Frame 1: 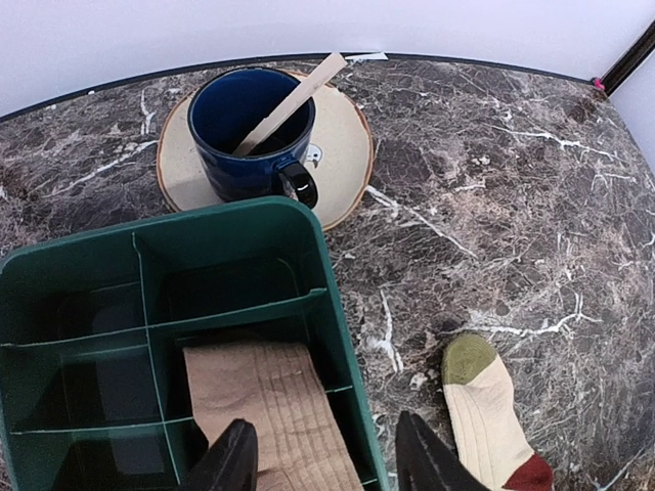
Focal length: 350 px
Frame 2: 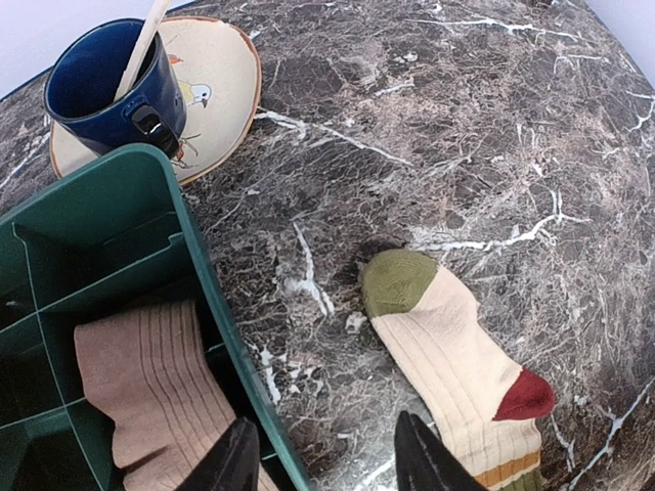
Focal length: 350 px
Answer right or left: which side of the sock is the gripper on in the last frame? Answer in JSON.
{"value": "right"}
